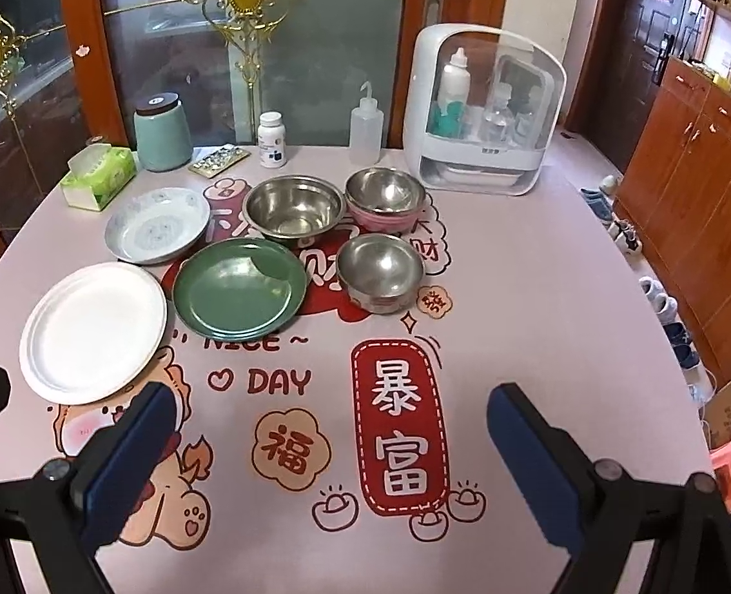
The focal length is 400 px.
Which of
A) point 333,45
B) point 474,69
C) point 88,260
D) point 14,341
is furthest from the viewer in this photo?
point 333,45

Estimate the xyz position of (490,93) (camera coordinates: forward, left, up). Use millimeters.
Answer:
(592, -223, 346)

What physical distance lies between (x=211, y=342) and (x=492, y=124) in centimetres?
57.0

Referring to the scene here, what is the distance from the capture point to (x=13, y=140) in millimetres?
685

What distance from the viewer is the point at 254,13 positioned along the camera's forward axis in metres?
0.569

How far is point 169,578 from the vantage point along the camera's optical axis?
0.878 ft

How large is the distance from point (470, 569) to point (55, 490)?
1.241 ft

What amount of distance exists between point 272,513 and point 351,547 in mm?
83

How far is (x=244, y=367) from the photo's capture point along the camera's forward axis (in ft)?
1.420

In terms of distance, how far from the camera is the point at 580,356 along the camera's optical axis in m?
0.486

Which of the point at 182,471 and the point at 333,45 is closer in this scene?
the point at 182,471

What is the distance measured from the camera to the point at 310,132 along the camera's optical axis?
79.8 centimetres

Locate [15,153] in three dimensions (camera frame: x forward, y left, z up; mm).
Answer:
(718, 974, 389)

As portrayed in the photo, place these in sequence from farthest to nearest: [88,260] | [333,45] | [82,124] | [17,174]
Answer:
[17,174] > [82,124] > [333,45] > [88,260]

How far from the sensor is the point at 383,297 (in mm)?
450

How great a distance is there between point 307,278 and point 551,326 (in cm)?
35.2

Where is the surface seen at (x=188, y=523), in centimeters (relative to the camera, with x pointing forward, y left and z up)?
(30.9, 16.5, -22.4)

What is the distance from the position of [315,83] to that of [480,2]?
0.373 metres

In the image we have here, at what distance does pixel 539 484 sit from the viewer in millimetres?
85

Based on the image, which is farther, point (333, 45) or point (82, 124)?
point (82, 124)

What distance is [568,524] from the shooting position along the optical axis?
69 mm

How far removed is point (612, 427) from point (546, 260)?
29.7cm

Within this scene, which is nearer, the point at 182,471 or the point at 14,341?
the point at 182,471
